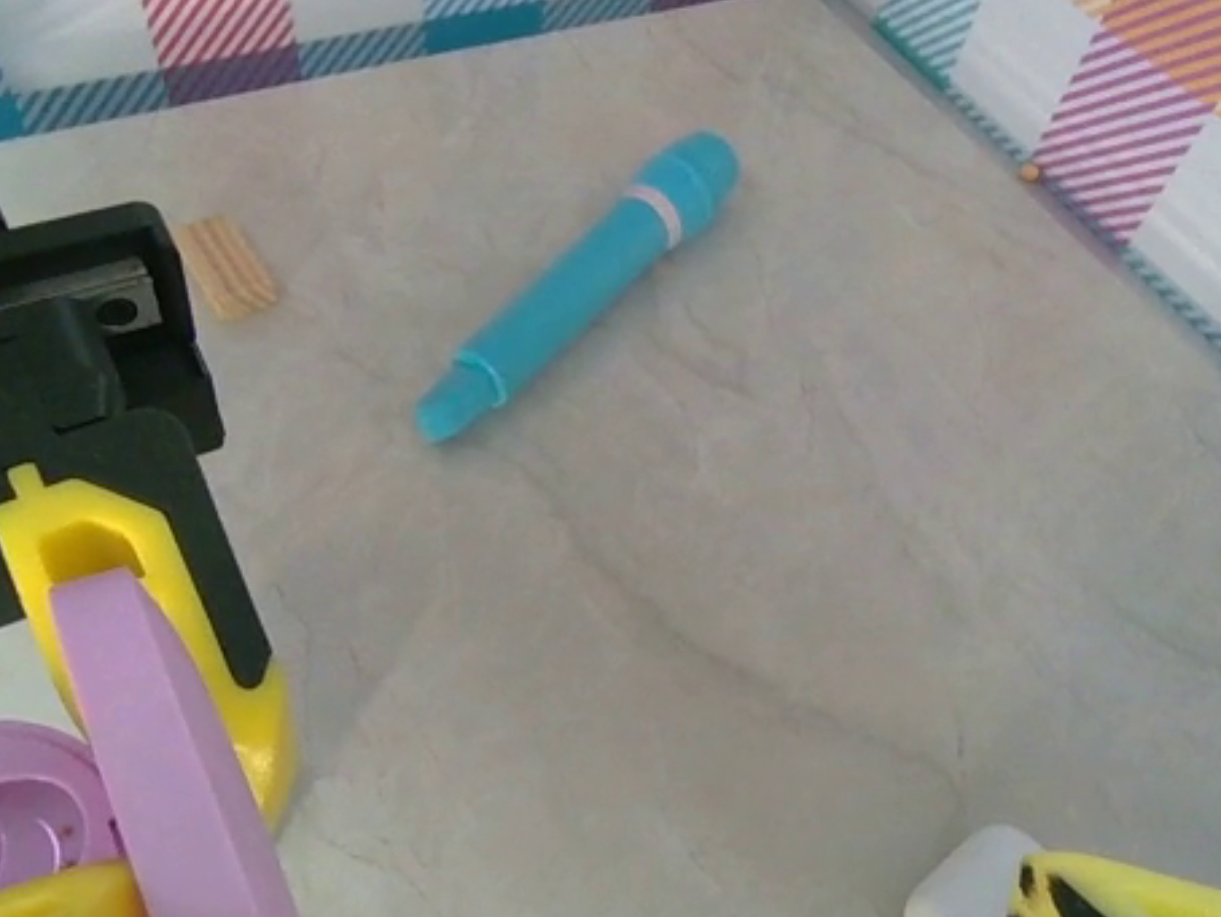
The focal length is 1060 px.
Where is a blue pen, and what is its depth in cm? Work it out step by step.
Position in the image: (576, 286)
Edge pixels: (552, 266), (601, 316)
Span in the image = √((601 - 552)² + (316 - 266)²) = 70 px
Physical span ≈ 3.3 cm
Distance = focal length · physical span / span in the image = 1060 · 3.3 / 70 = 50.0 cm
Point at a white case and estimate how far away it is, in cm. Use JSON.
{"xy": [964, 907], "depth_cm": 35.3}
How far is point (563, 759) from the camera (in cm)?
39.5
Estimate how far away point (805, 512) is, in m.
0.470
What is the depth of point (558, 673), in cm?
41.6
